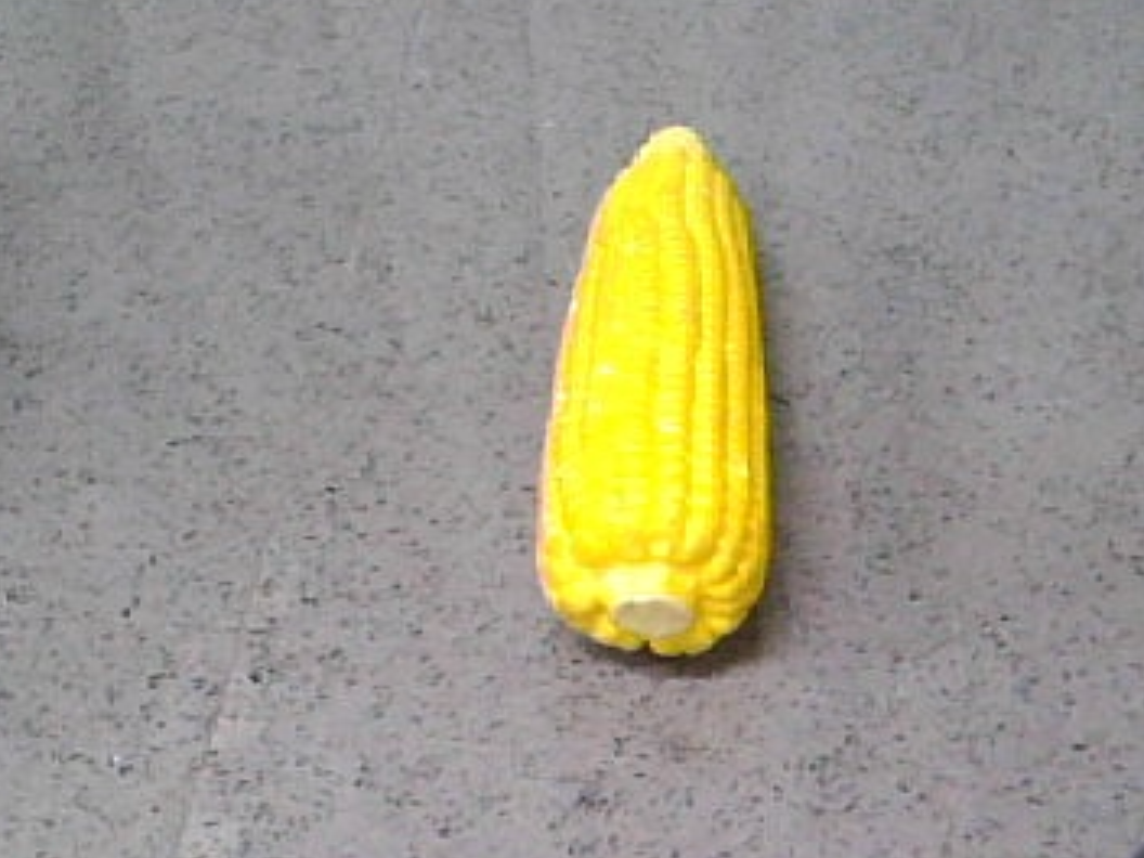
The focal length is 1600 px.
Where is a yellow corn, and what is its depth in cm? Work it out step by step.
Pixel: (658, 440)
Opposite edges: (557, 390), (762, 390)
Size in pixels = 762 - 557 = 205 px
Physical size ≈ 4.7 cm
Depth = focal length × physical size / size in pixels = 1600 × 4.7 / 205 = 36.7 cm
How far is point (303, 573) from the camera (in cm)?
38.2
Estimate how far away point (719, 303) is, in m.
0.382
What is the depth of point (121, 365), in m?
0.433
